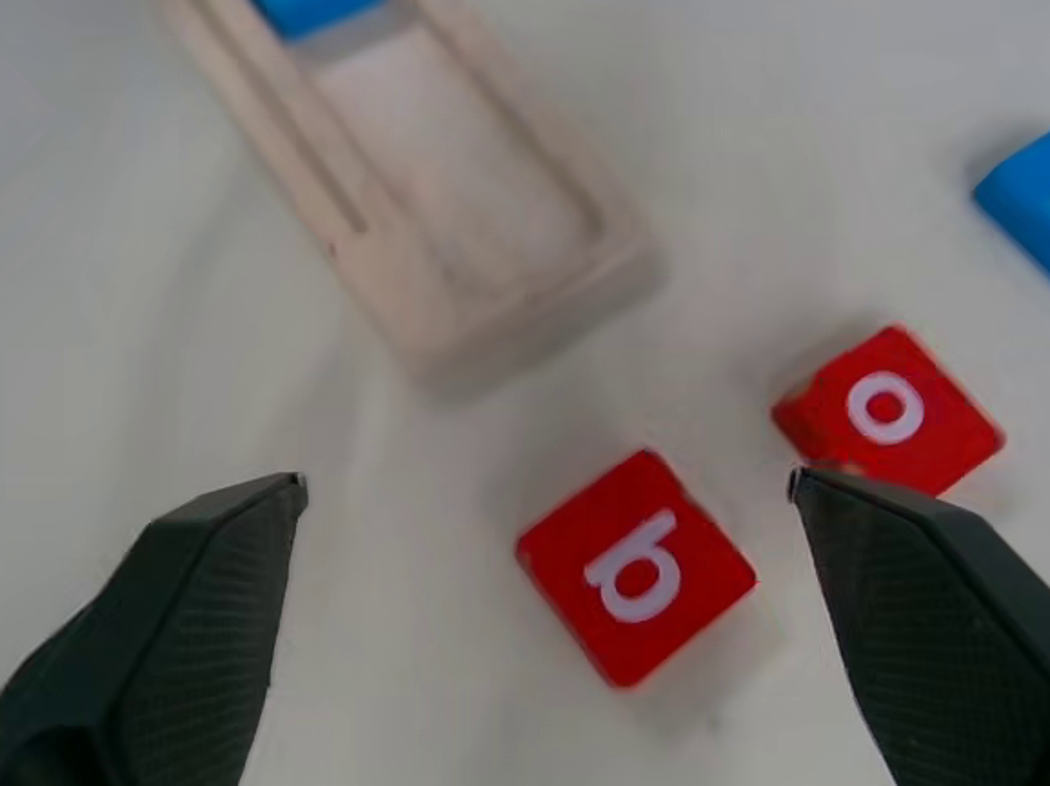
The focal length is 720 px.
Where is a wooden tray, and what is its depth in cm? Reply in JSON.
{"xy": [462, 209], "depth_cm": 17.0}
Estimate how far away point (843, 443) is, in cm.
13.9
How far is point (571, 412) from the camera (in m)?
0.155
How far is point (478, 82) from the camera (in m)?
0.182
